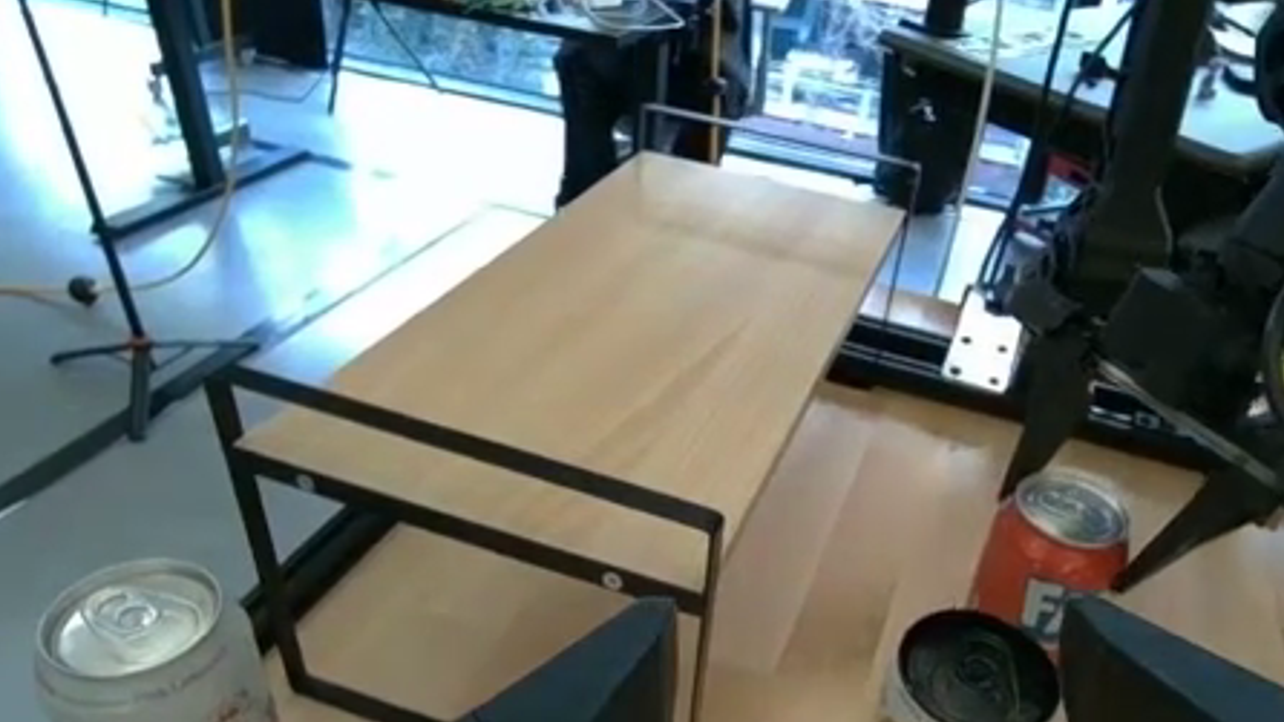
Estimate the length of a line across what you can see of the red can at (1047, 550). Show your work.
Real span ≈ 6.1 cm
Opposite edges: (993, 518), (1107, 586)
Apparent span = √((1107 - 993)² + (586 - 518)²) = 133 px
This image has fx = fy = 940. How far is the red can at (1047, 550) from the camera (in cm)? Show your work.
Depth = focal length × real span / apparent span = 940 × 6.1 / 133 = 43.1 cm
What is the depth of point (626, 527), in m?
0.35
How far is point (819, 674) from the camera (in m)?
0.50
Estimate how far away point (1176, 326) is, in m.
0.40
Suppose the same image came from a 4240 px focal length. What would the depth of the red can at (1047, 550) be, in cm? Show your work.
Depth = focal length × real span / apparent span = 4240 × 6.1 / 133 = 194.5 cm
